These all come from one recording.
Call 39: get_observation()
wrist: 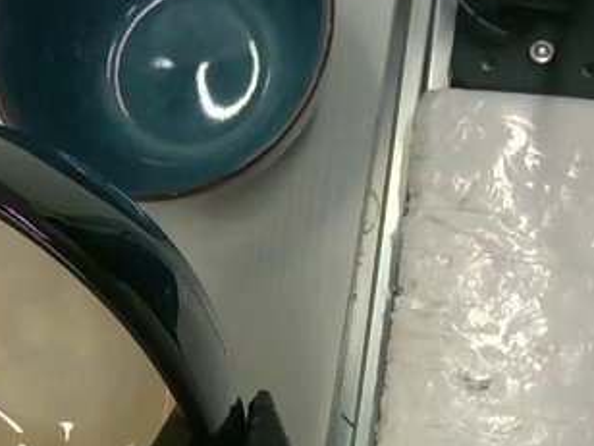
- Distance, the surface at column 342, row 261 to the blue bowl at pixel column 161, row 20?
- 13.8 centimetres.
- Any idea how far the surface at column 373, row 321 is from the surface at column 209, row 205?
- 9.1 centimetres.
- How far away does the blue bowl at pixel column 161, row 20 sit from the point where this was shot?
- 35.4 centimetres.
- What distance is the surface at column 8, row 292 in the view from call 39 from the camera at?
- 15.0 centimetres.
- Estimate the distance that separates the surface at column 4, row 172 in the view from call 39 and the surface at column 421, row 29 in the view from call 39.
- 27.2 centimetres.
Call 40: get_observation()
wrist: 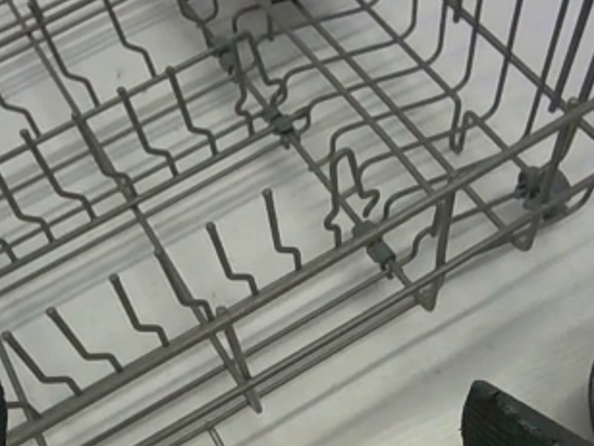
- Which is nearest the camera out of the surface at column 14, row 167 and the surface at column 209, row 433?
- The surface at column 209, row 433.
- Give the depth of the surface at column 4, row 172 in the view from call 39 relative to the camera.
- 10.1 centimetres.
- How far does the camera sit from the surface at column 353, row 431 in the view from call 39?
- 32.2 centimetres.
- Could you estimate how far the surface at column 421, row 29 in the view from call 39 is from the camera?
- 34.5 centimetres.
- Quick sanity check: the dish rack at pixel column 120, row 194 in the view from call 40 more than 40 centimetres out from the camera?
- Yes.
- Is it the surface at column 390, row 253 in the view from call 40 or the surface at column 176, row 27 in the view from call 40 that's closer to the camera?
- The surface at column 390, row 253 in the view from call 40.
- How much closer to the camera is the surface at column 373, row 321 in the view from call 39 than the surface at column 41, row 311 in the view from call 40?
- 13.9 centimetres.
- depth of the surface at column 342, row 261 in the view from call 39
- 33.4 centimetres.
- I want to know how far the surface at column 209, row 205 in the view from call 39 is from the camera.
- 34.5 centimetres.
